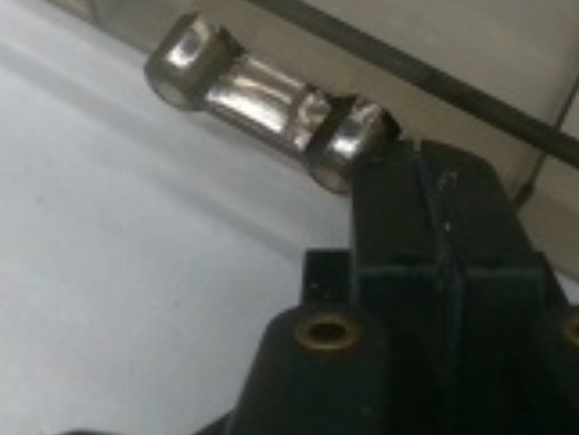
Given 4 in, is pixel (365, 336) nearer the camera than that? Yep
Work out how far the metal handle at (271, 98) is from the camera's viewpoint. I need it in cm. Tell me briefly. Relative to the camera, the metal handle at (271, 98) sits at a depth of 10 cm.
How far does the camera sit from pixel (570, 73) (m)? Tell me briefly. Pixel (570, 73) lies at roughly 0.13 m from the camera.
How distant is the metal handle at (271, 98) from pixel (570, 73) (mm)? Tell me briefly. Between pixel (570, 73) and the metal handle at (271, 98), the distance is 62 mm.
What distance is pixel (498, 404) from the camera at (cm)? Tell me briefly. The range from the camera to pixel (498, 404) is 7 cm.
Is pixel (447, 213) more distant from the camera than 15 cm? Nope
